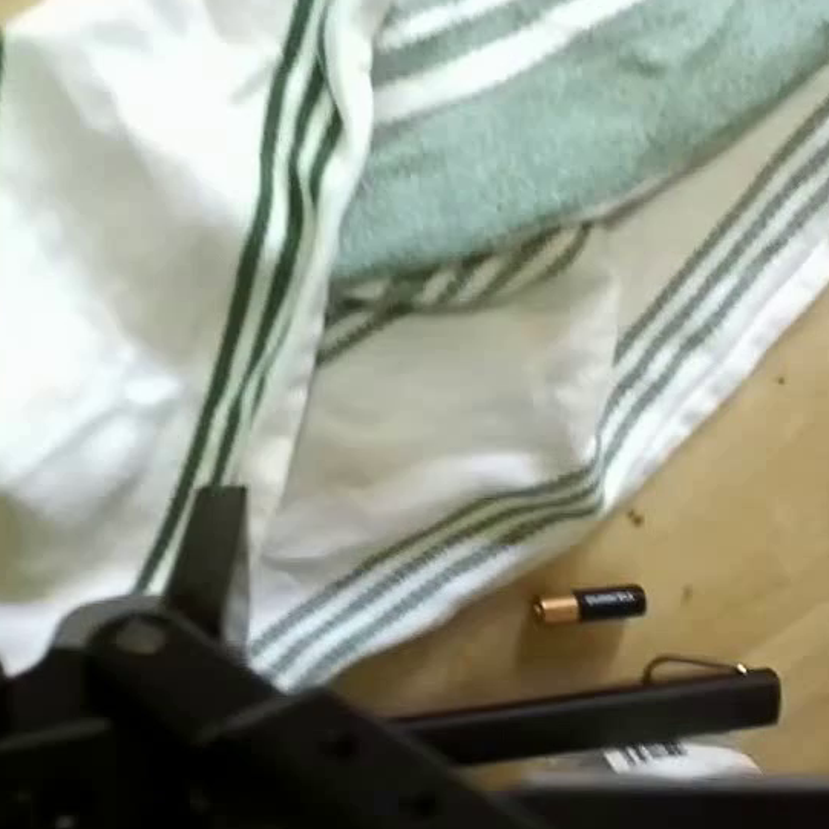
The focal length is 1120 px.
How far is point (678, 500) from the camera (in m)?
0.488
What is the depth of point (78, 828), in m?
0.116
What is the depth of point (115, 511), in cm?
38.6
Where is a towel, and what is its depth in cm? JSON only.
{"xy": [396, 186], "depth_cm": 35.8}
